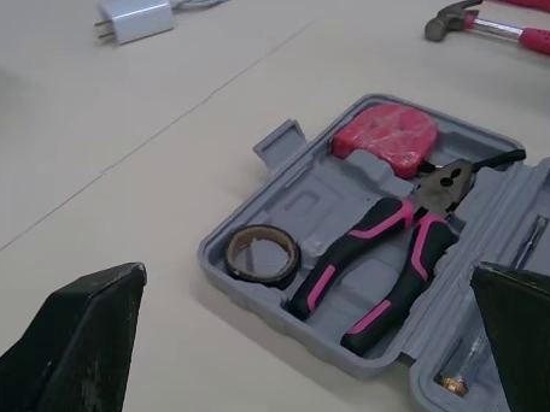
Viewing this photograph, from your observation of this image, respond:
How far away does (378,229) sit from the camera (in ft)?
0.86

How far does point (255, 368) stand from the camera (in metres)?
0.23

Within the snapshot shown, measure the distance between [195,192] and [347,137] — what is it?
10.8 centimetres

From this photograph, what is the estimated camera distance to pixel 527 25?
0.46 m

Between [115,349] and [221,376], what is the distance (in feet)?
0.51

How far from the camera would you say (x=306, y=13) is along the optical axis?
50.9cm

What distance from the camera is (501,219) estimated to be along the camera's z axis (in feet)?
0.86

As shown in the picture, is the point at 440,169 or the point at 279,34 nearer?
the point at 440,169

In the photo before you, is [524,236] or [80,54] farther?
[80,54]

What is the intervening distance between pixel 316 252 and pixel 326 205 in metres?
0.04

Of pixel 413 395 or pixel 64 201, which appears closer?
pixel 413 395

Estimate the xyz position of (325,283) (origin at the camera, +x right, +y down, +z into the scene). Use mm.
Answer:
(26, 40, 240)

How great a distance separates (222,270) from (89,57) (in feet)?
1.06

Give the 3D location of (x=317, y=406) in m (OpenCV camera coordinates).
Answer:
(0.020, 0.092, 0.212)

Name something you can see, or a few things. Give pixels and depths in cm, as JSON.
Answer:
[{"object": "glossy pink tape measure", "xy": [387, 134], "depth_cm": 31.9}]

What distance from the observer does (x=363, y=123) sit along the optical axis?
0.33 m

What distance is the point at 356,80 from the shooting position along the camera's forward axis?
409 millimetres

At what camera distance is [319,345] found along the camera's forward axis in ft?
0.72
